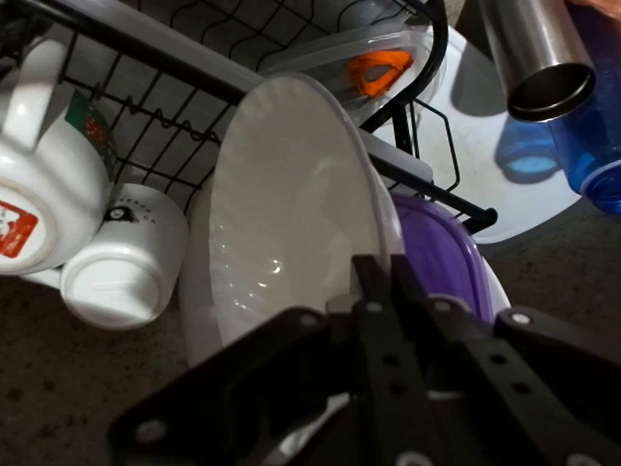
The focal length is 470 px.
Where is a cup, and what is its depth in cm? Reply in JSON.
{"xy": [120, 274], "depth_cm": 33.9}
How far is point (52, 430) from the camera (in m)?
0.383
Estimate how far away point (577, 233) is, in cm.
71.0
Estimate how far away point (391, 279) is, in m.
0.157
